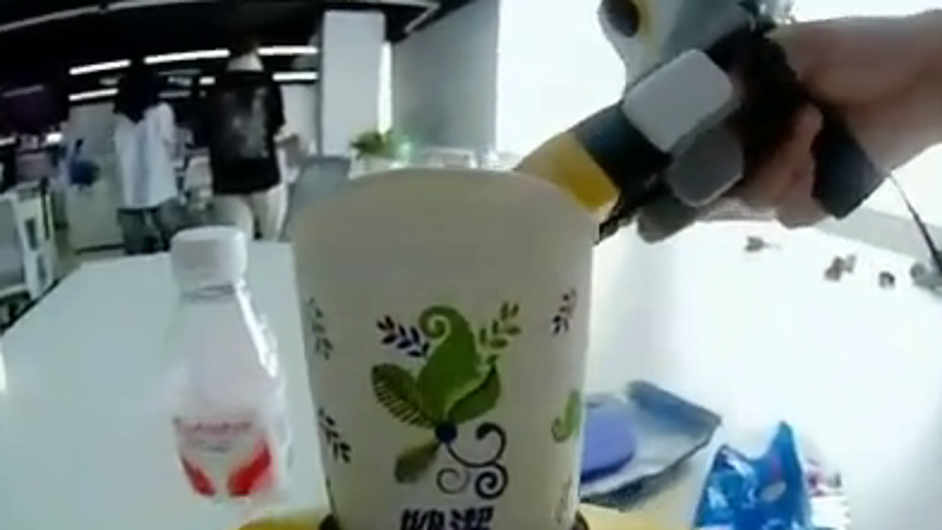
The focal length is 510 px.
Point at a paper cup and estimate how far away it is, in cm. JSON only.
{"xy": [444, 281], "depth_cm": 8.0}
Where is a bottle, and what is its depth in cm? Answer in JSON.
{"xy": [226, 368], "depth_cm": 19.0}
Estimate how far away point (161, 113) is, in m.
2.271
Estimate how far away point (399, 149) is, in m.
3.520
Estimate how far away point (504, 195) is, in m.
0.079
